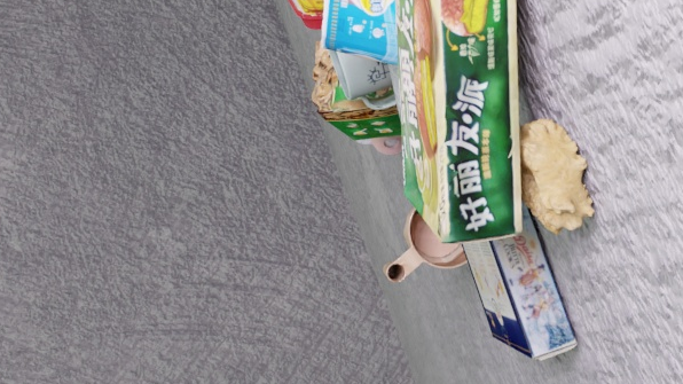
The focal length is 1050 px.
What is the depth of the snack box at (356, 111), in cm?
121.6
